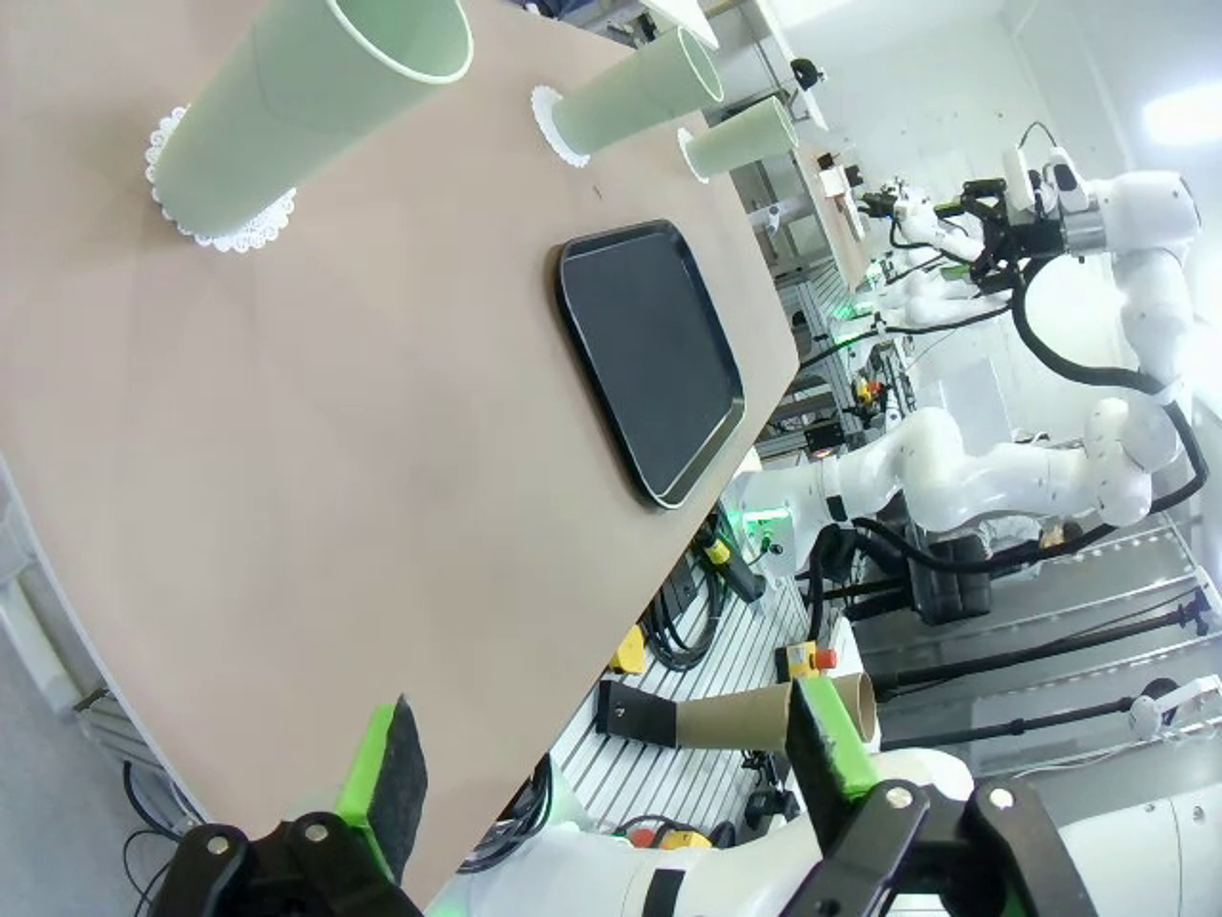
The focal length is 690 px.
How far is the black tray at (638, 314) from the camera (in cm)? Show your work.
Physical size ~ 26.1 cm
Edges: (605, 233), (705, 467)
Size in pixels = sqrt((705 - 605)**2 + (467 - 233)**2) = 254 px
Distance from the camera = focal length * physical size / size in pixels = 690 * 26.1 / 254 = 70.9 cm
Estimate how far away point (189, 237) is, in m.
0.292
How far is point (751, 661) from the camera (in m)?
1.088
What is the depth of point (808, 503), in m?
1.122
